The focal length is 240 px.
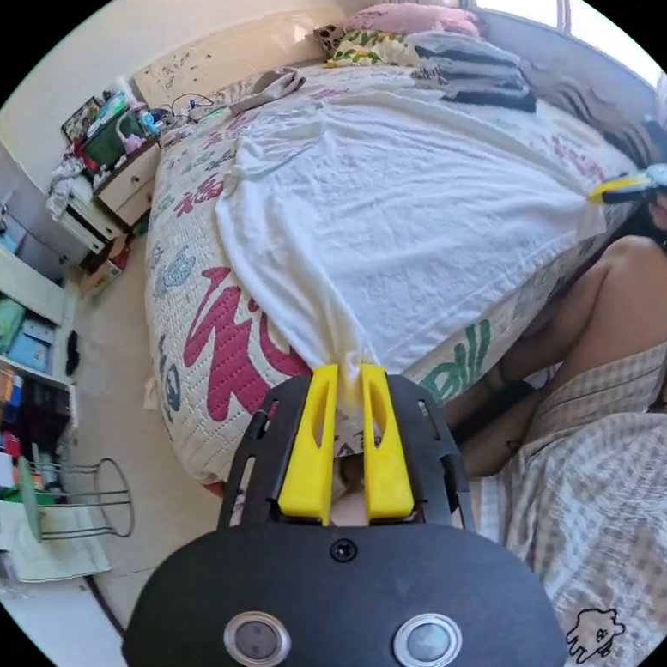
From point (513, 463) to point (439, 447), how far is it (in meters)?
0.320

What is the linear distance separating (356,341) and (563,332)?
44.3cm

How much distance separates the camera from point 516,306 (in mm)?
224

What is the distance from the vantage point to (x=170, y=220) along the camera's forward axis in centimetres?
33.9

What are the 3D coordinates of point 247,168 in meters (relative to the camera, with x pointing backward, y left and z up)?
(-0.308, 0.131, 0.250)

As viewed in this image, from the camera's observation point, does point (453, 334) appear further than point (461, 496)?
Yes

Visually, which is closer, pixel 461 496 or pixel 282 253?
pixel 461 496

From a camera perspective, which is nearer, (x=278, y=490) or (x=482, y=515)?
(x=278, y=490)

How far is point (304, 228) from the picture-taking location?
22.3cm

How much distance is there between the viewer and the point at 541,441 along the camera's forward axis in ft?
0.759

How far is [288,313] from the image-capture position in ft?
0.578

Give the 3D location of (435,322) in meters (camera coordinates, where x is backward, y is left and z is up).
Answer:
(-0.178, -0.080, 0.010)

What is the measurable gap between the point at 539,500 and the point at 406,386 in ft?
0.879

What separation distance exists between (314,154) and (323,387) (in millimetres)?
369

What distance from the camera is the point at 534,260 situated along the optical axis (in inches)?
7.89

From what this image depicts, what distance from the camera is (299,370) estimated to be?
0.163 metres

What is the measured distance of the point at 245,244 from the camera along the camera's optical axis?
225 millimetres

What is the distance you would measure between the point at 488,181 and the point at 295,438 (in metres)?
0.336

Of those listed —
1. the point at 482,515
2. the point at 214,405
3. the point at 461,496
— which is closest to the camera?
the point at 461,496

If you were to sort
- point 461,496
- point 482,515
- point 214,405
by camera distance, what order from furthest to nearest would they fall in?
point 482,515
point 214,405
point 461,496

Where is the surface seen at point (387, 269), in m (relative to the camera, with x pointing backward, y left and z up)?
(-0.188, -0.043, 0.052)

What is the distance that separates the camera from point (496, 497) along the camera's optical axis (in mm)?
227

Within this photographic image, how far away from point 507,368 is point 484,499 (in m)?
0.349
